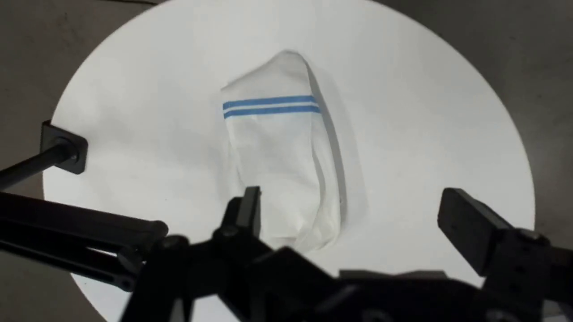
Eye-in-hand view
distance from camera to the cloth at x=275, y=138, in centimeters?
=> 49.5 cm.
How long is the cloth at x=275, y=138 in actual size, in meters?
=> 0.310 m.
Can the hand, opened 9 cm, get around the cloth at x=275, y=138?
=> No.
